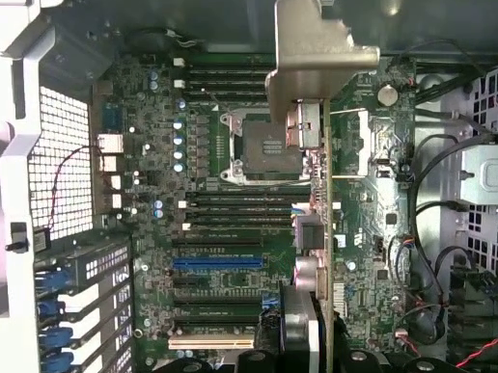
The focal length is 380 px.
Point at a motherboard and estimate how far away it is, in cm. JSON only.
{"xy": [215, 188], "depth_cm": 38.0}
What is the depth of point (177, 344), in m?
0.382
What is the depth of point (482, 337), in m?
0.323
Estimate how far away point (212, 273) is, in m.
0.387
